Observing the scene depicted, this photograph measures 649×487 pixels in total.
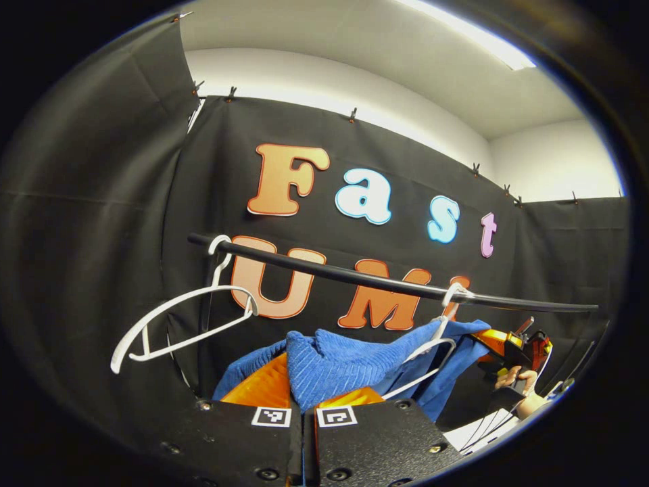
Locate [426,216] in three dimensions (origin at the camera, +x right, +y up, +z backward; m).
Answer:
(0.443, 0.132, -0.851)

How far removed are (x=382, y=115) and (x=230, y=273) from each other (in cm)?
120.7

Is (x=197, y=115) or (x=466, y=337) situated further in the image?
(x=197, y=115)

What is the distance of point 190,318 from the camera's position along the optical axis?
0.63 meters

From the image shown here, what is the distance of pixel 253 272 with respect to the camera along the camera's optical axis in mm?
690

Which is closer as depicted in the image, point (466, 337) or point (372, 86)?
point (466, 337)

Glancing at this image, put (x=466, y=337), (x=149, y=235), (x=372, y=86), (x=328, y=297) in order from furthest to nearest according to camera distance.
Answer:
(x=372, y=86)
(x=328, y=297)
(x=149, y=235)
(x=466, y=337)

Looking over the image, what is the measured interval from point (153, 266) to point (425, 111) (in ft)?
6.09

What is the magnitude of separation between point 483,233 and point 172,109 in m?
1.53

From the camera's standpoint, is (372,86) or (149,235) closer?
(149,235)

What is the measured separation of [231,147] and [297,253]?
50.7 centimetres

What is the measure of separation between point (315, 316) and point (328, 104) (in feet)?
3.68

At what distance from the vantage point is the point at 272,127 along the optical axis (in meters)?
0.72

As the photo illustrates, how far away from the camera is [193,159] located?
63.7cm

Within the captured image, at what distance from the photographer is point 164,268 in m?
0.59

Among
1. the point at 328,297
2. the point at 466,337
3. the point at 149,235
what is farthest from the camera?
the point at 328,297

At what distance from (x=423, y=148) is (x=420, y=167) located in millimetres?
152

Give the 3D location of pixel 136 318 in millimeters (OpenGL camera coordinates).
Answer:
(-601, -281, -462)

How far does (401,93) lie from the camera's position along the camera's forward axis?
111.3cm

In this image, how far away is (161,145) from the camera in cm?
51.6

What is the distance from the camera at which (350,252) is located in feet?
2.53

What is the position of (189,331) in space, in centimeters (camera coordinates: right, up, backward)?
(-49.3, -37.8, -62.8)

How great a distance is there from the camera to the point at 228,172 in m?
0.67
